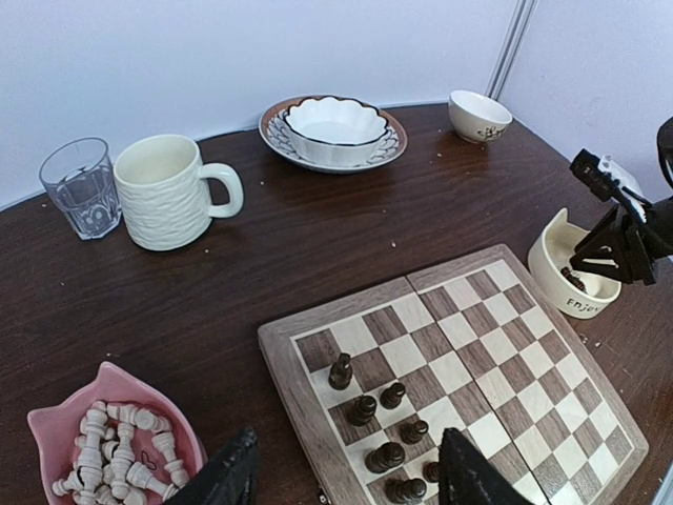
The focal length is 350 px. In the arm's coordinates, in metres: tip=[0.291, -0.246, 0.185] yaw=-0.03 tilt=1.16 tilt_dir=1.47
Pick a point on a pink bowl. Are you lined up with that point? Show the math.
Pink bowl: pixel (55, 425)
Spot straight below the gripper: (315, 491)
Offset right in the image: about -0.192 m
Offset up in the image: about 0.006 m
Image right, in the arm's axes = (cos(yaw), sin(yaw)) = (cos(-0.03), sin(-0.03)) = (1.000, -0.030)
Image up, in the arm's axes = (-sin(yaw), cos(yaw)) = (0.030, 1.000)
Move = offset right * image right + offset up * image up = -0.192 * (1.000, -0.030) + 0.006 * (0.030, 1.000) = (-0.192, 0.012) m
Goal = tip + move = (0.291, -0.246) + (-0.192, 0.012) = (0.099, -0.234) m
Distance to move = sqrt((-0.192)^2 + 0.012^2) = 0.192 m
Lined up (within 0.02 m)? 0.192 >= 0.02, so no
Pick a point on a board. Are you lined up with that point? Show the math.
Board: pixel (491, 365)
Spot straight below the gripper: (315, 491)
Offset right in the image: about 0.145 m
Offset up in the image: about 0.097 m
Image right, in the arm's axes = (cos(yaw), sin(yaw)) = (cos(-0.03), sin(-0.03)) = (1.000, -0.030)
Image up, in the arm's axes = (-sin(yaw), cos(yaw)) = (0.030, 1.000)
Move = offset right * image right + offset up * image up = 0.145 * (1.000, -0.030) + 0.097 * (0.030, 1.000) = (0.148, 0.093) m
Goal = tip + move = (0.291, -0.246) + (0.148, 0.093) = (0.439, -0.153) m
Distance to move = sqrt(0.148^2 + 0.093^2) = 0.175 m
Lined up (within 0.02 m)? 0.175 >= 0.02, so no
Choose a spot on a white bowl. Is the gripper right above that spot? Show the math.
White bowl: pixel (543, 255)
Spot straight below the gripper: (315, 491)
Offset right in the image: about 0.244 m
Offset up in the image: about 0.227 m
Image right, in the arm's axes = (cos(yaw), sin(yaw)) = (cos(-0.03), sin(-0.03)) = (1.000, -0.030)
Image up, in the arm's axes = (-sin(yaw), cos(yaw)) = (0.030, 1.000)
Move = offset right * image right + offset up * image up = 0.244 * (1.000, -0.030) + 0.227 * (0.030, 1.000) = (0.251, 0.220) m
Goal = tip + move = (0.291, -0.246) + (0.251, 0.220) = (0.542, -0.026) m
Distance to move = sqrt(0.251^2 + 0.220^2) = 0.334 m
Lined up (within 0.02 m)? 0.334 >= 0.02, so no
